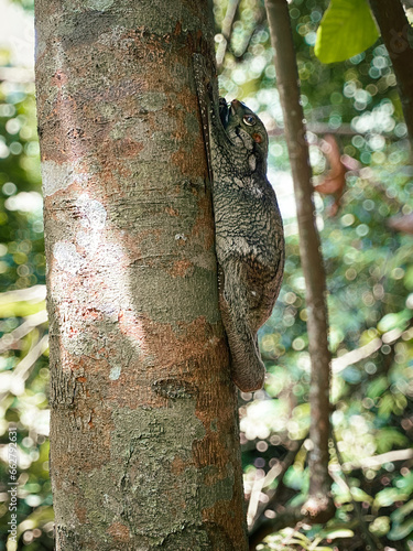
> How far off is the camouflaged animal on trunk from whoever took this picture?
103.3 cm
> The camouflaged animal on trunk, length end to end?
43.0 cm
